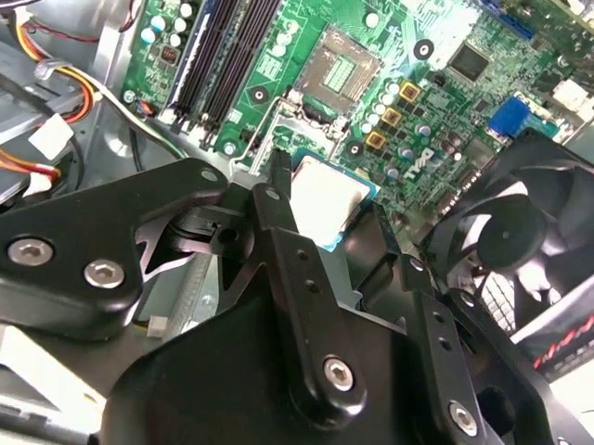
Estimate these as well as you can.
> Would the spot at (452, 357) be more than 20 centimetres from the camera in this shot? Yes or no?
No
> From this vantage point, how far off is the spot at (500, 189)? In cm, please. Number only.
21.1
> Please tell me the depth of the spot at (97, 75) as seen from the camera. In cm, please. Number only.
23.7
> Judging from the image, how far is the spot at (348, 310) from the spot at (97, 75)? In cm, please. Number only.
23.4
